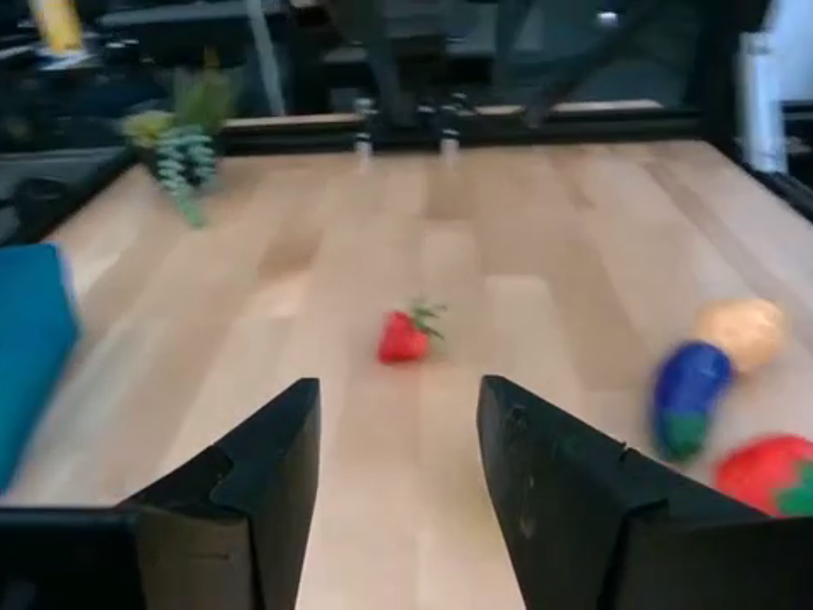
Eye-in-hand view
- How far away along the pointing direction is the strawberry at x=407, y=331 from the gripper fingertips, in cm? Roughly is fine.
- 22 centimeters
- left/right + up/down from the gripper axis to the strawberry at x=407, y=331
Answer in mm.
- 27 millimeters right, then 75 millimeters down
